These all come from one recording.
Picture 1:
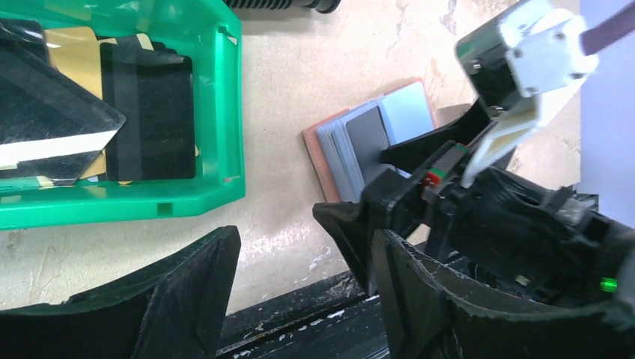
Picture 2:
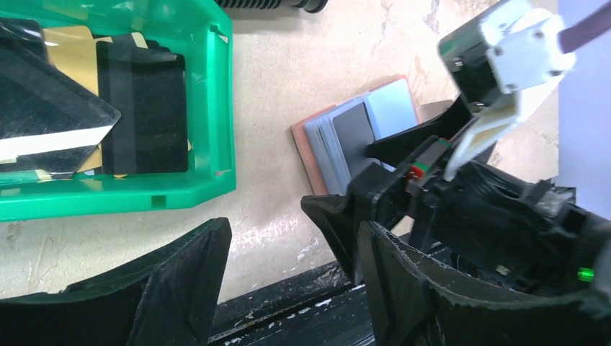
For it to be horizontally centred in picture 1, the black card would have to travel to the right.
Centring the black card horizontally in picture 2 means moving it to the right.
